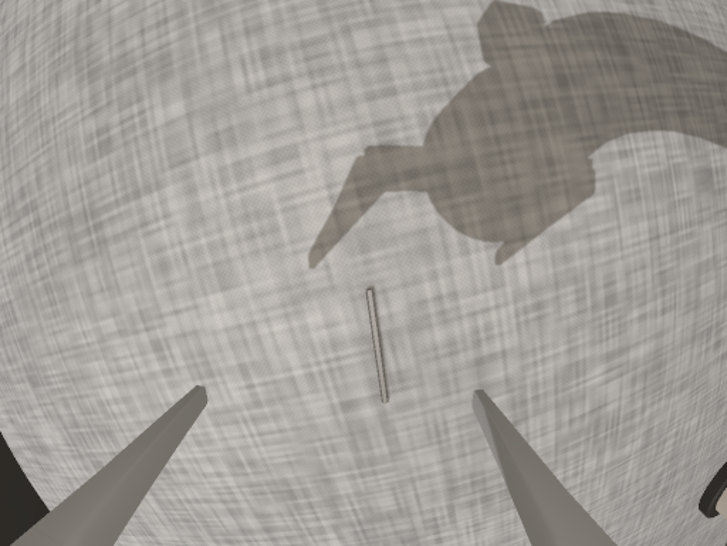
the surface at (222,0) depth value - 15 cm.
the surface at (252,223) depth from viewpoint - 17 cm.
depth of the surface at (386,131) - 16 cm.
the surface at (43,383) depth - 19 cm.
